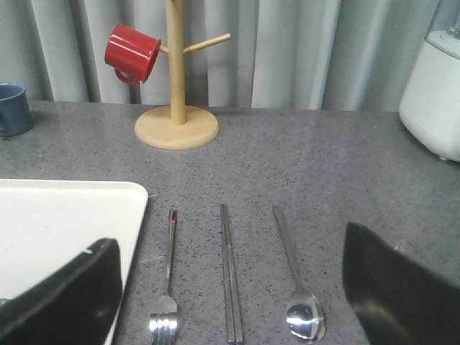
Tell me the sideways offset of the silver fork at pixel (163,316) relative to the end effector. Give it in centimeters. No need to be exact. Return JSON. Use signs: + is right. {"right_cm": -6}
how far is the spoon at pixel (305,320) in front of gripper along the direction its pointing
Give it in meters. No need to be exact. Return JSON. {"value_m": 0.17}
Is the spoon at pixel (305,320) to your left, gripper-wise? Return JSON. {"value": false}
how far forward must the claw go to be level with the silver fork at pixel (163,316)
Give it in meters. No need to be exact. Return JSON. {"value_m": 0.16}
